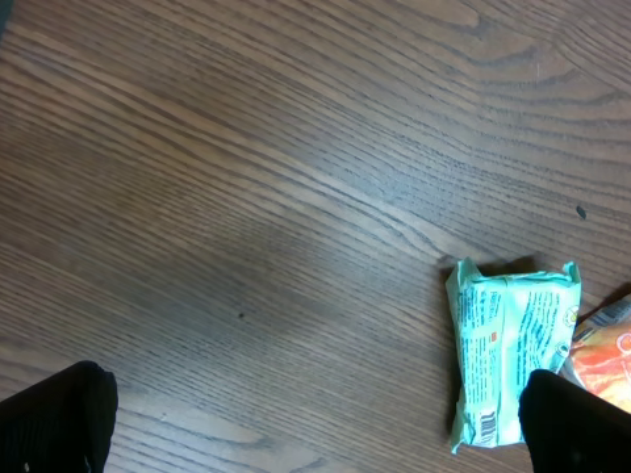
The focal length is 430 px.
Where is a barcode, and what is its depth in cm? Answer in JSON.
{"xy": [489, 418], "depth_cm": 25.1}
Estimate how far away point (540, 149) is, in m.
0.260
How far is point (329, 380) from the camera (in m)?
0.265
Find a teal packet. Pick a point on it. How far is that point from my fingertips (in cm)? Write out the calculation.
Where the fingertips would meet: at (310, 389), depth ≈ 9.5 cm
Teal packet: at (515, 309), depth ≈ 23.8 cm
Forward = object depth − fingertip depth = 23.8 − 9.5 = 14.3 cm
Right of the fingertips ≈ 11.4 cm
Down from the fingertips ≈ 0.6 cm
Distance = √(forward² + right² + down²) = √(14.3² + 11.4² + 0.6²) = 18.3 cm
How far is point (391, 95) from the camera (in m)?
0.248
